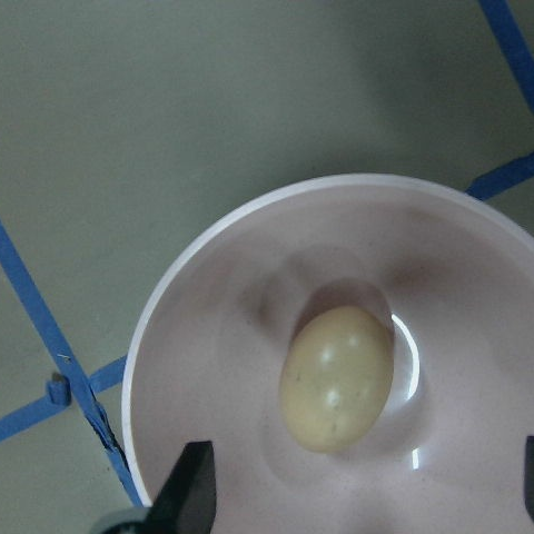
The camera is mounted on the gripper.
Prompt: Does a 90mm opening suffice to grasp the egg at (338, 367) across its width?
a. No
b. Yes
Response: b

Prompt: What's the distance from my viewpoint to the egg at (338, 367)?
a. 295mm
b. 118mm
c. 467mm
d. 187mm
Response: d

